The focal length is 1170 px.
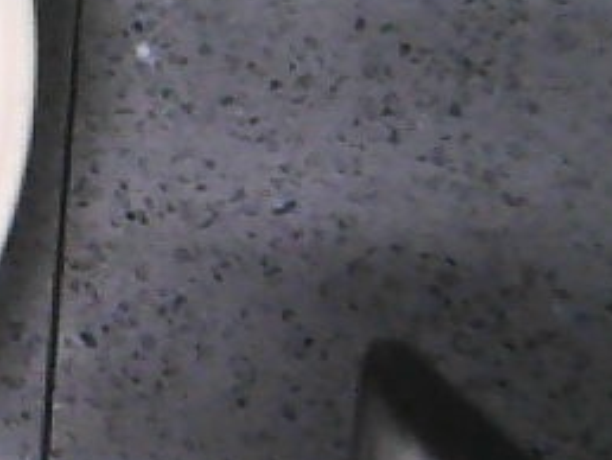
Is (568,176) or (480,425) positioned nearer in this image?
(480,425)

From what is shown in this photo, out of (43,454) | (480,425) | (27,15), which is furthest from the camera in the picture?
(43,454)

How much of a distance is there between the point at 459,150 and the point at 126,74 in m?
0.066

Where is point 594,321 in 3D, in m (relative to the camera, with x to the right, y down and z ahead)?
(0.053, 0.016, 0.231)

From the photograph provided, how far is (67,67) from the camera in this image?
0.227m

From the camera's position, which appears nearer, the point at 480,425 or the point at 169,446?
the point at 480,425

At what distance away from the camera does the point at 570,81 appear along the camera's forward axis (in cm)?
23.4

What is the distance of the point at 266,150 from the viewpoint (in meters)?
0.229

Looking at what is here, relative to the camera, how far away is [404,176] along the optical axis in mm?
230

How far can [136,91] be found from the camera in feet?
0.747

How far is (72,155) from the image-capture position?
22.6 cm

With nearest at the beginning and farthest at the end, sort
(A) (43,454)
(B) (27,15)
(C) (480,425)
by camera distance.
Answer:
(C) (480,425) < (B) (27,15) < (A) (43,454)

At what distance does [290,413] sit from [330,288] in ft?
0.081

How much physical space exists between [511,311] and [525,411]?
18 millimetres

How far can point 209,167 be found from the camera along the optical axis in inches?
8.96

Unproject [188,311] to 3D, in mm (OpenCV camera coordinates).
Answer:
(-22, 16, 225)

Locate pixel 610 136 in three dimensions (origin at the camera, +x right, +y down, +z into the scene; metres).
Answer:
(0.058, -0.018, 0.234)

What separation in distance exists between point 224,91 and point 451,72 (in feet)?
0.146

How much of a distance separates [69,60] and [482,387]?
0.330 ft

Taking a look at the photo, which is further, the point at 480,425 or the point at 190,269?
the point at 190,269

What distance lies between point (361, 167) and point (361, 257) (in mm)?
17

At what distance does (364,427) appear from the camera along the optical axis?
0.104 m

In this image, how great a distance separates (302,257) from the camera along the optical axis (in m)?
0.227
